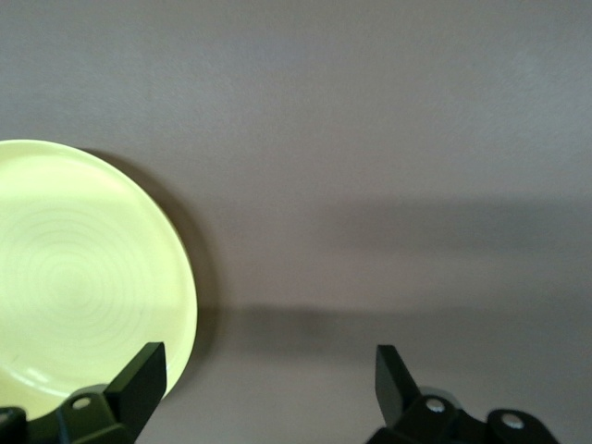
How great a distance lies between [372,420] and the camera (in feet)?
0.761

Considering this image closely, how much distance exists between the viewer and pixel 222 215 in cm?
21.3

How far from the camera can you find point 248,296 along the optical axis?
0.729ft

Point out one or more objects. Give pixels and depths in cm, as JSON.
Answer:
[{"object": "yellow plate", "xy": [88, 277], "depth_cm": 22.6}]

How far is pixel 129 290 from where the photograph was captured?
0.738 feet

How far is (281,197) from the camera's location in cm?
20.9

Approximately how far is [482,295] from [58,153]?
10.28 inches

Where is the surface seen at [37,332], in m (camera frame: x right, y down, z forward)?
(-0.175, 0.073, 0.237)

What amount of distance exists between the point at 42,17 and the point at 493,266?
294 millimetres

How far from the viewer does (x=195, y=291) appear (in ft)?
0.736

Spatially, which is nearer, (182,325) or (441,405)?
(441,405)

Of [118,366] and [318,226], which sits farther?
[118,366]

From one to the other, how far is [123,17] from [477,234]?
23.4 cm

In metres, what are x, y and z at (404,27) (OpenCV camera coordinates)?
(0.056, -0.103, 0.187)

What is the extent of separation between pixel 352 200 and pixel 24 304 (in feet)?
0.735

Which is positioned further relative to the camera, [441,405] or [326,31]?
[326,31]

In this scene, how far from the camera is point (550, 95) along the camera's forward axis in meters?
0.188

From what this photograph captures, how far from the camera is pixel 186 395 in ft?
0.785
